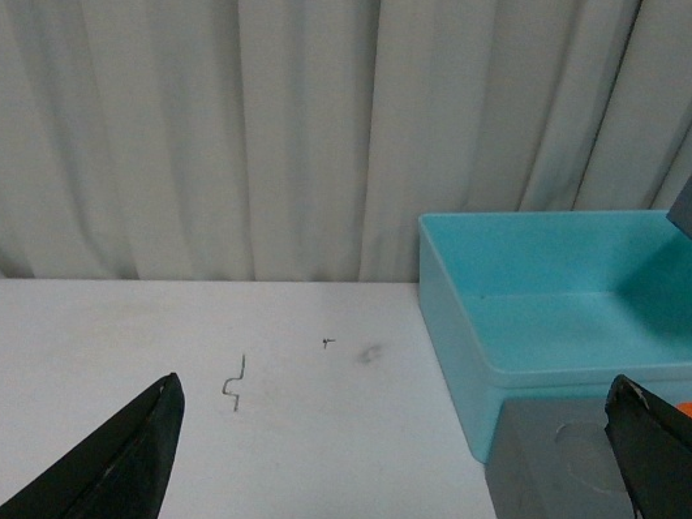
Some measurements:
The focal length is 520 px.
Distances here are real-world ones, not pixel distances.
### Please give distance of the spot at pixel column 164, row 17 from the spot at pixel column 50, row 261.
31.5 cm

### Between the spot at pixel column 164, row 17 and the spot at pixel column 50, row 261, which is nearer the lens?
The spot at pixel column 164, row 17

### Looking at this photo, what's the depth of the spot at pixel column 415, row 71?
45.7 cm

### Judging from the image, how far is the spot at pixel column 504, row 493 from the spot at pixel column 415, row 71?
34.2 cm

